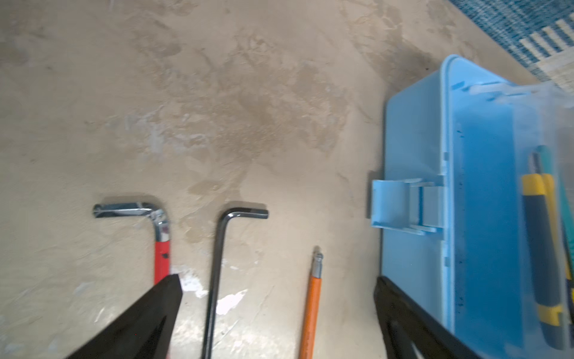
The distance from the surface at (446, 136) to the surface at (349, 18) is 18 centimeters.
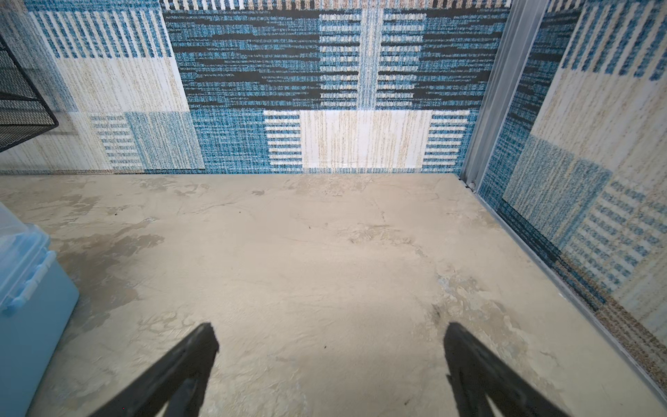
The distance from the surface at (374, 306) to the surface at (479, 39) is 44 centimeters.
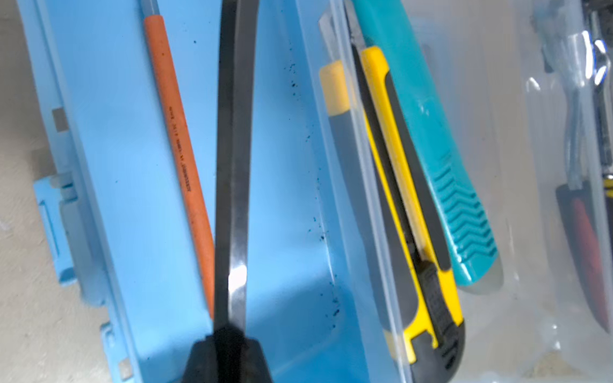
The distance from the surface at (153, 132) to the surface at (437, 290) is 15 centimeters.
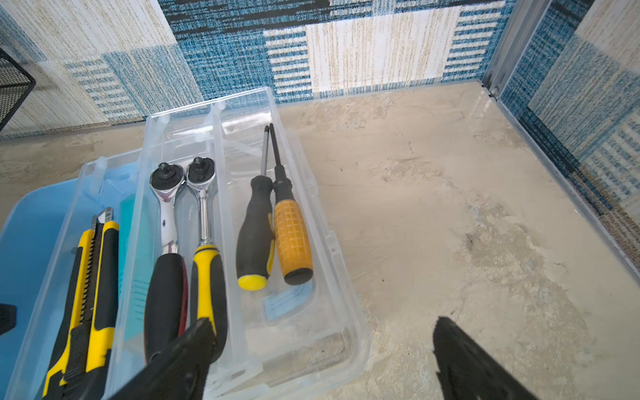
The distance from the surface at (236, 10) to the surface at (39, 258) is 39 centimeters.
